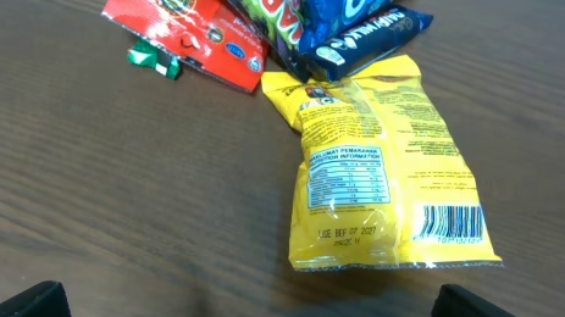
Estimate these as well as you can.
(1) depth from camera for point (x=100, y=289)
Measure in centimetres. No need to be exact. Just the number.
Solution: 19
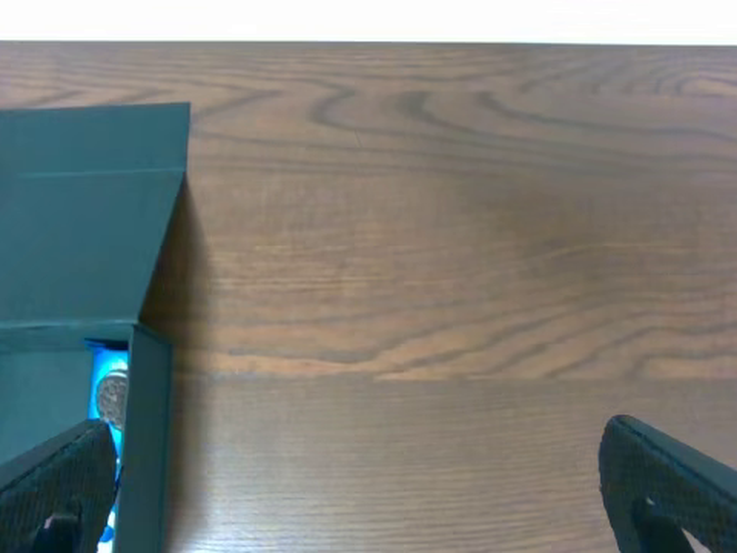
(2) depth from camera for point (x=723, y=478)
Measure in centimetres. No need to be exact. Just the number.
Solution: 7
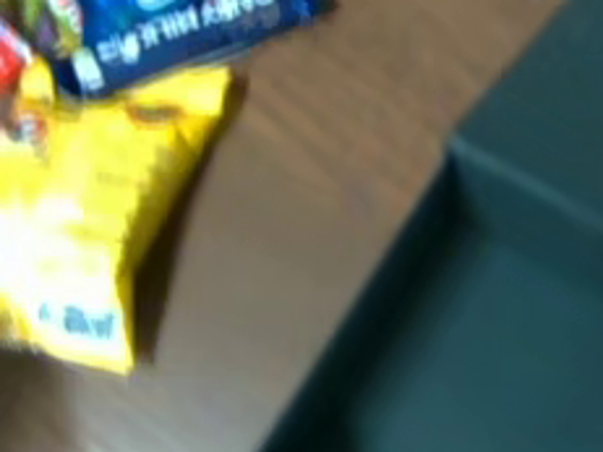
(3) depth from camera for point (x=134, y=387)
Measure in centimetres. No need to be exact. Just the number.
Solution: 44
